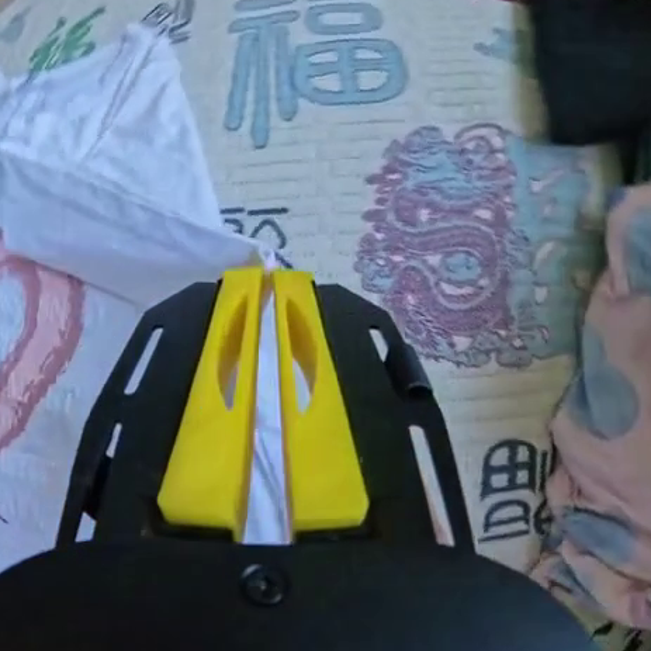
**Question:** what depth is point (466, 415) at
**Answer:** approximately 23.1 cm

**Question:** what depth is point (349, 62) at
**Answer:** approximately 25.8 cm

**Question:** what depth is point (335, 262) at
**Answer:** approximately 24.3 cm

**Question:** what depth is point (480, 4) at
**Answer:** approximately 26.2 cm

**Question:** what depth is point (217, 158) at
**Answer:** approximately 25.6 cm

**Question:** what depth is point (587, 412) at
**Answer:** approximately 20.8 cm

